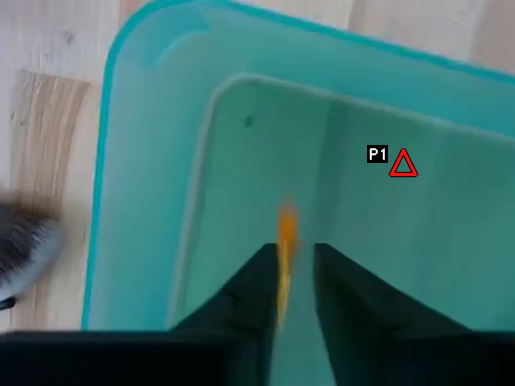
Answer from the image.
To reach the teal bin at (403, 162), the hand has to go right.
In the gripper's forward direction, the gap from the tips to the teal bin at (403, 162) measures 4.1 cm.
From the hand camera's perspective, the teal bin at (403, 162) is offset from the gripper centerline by 2.0 cm up.
